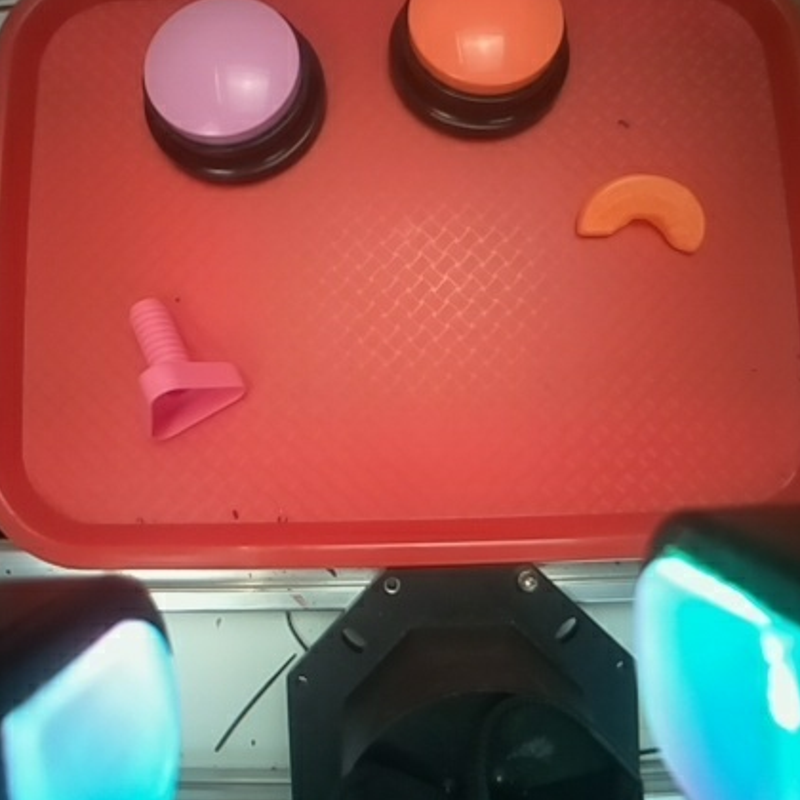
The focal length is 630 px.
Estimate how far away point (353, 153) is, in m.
0.302
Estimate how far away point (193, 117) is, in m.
0.271
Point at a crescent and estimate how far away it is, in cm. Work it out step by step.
Position in the image: (644, 212)
Endpoints: (586, 201), (705, 219)
Size in the image = sqrt((705 - 586)**2 + (219 - 201)**2) = 120 px
True size ~ 5.9 cm
Distance = focal length * true size / size in the image = 630 * 5.9 / 120 = 31.0 cm
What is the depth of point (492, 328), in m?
0.297
